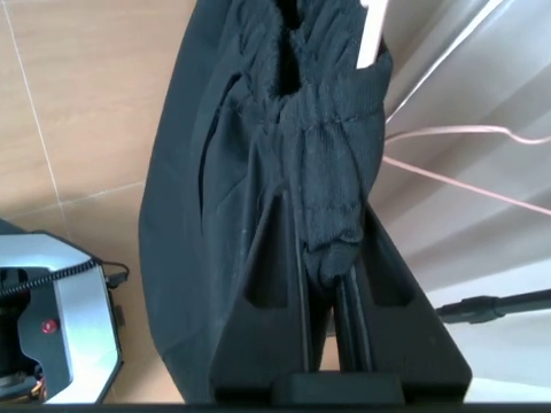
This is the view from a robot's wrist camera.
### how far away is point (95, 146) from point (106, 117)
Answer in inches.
They're about 4.5 in apart.

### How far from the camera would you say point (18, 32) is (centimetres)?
133.0 cm.

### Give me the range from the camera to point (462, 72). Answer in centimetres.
Somewhere near 64.2 cm.

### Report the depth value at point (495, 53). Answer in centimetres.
That's 57.9 cm.

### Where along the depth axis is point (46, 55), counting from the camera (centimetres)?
Depth: 133.8 cm.

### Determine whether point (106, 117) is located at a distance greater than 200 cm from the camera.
no

